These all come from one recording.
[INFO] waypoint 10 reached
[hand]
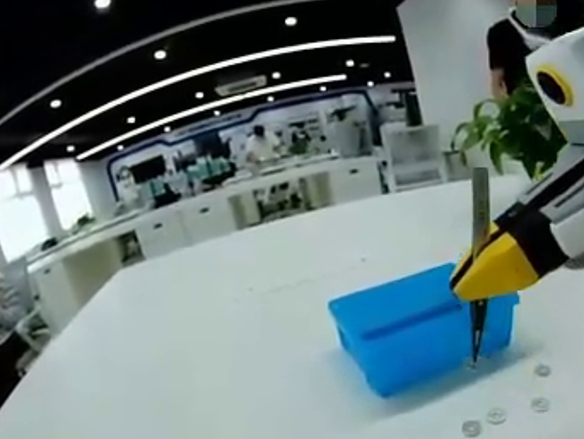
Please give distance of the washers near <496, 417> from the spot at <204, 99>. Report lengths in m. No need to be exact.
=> 5.7 metres
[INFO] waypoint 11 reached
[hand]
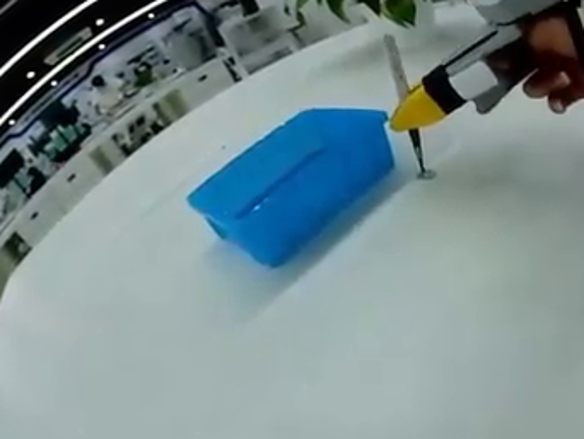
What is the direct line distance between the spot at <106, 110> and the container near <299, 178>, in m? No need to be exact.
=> 5.4 metres
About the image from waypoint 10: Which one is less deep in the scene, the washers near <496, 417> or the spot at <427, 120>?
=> The washers near <496, 417>
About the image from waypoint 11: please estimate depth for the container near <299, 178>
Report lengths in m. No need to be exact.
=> 0.3 metres
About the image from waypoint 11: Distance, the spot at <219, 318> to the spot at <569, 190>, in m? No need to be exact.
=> 0.3 metres
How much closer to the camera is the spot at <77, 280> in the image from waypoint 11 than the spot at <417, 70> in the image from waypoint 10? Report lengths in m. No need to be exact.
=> 3.1 metres
